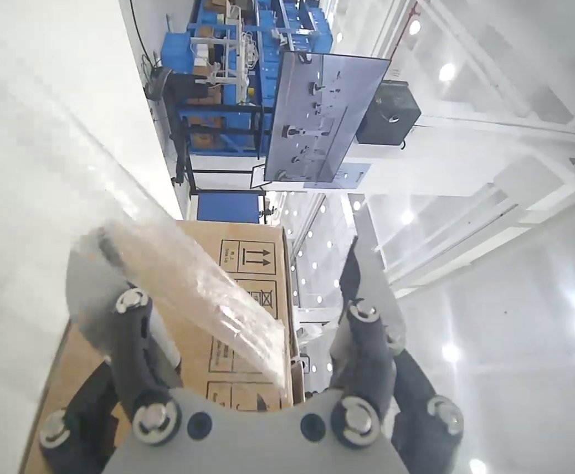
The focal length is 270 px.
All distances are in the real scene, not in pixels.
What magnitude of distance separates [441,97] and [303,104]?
3.315 m

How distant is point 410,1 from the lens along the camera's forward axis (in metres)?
4.336

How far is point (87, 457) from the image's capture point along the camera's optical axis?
0.206 ft

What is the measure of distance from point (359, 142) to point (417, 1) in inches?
114.19

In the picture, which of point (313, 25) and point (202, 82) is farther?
point (313, 25)

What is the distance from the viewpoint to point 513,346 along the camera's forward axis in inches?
148.88

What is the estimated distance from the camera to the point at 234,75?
2530mm

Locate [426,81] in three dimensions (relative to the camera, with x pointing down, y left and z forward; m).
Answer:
(-2.601, -2.317, 4.567)

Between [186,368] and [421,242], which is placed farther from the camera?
[421,242]

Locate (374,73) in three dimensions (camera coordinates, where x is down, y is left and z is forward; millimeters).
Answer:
(-1296, -694, 2155)

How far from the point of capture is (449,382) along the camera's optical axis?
448.0 cm

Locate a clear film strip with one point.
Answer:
(208, 297)

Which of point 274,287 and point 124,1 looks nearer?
point 274,287

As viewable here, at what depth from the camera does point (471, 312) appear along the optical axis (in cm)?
447.1

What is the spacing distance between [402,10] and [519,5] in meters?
1.938

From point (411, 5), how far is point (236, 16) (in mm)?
2953

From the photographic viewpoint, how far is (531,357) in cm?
355.3

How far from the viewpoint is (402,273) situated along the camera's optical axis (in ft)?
16.702
